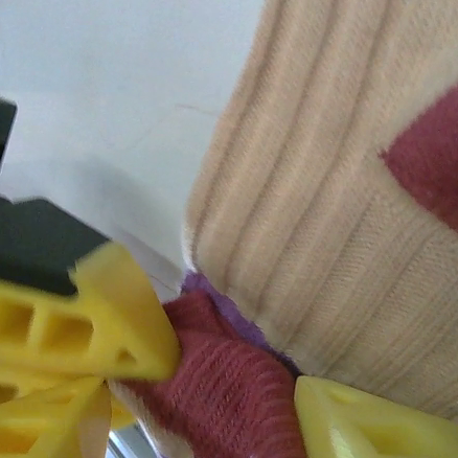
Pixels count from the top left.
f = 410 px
Which way must you shift to be aligned with the sock at (366, 209): left or right?
Answer:
right
Estimate the left/right move needed to align the gripper with the bunched maroon cuff at (230, 397). Answer in millimeters. Number only. Positive means right.
Answer:
6
Check the wrist cam and decide if the hand goes up or down to aim at the sock at (366, 209).
Answer:
up
